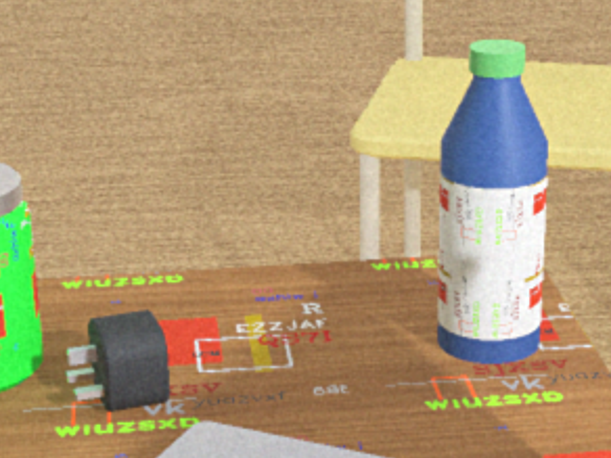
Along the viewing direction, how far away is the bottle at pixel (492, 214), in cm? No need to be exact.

90cm

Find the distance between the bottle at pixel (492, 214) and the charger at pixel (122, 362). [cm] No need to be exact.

21cm

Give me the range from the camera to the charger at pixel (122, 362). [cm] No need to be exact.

87cm

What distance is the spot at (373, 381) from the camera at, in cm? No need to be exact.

92cm

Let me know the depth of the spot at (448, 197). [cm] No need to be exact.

91cm

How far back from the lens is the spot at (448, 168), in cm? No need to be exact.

91cm

